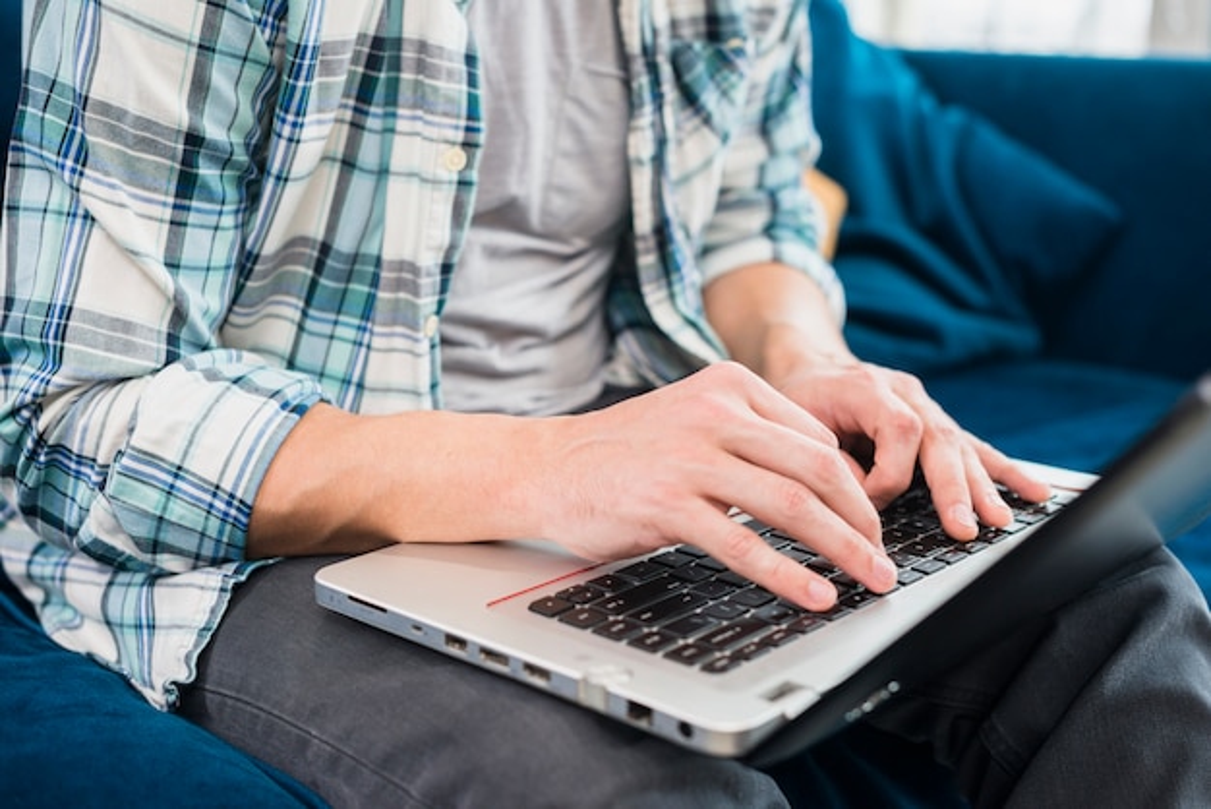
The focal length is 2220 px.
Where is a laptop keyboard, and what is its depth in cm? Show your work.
Pixel: (743, 610)
Edges: (531, 610), (1061, 506)
Span in the image = sqrt((1061 - 531)^2 + (610 - 506)^2) = 540 px
Actual span: about 27.0 cm
Distance from the camera = focal length * actual span / span in the image = 2220 * 27.0 / 540 = 111.0 cm
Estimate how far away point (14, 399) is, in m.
1.20
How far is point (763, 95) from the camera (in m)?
1.65
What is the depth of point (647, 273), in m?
1.54
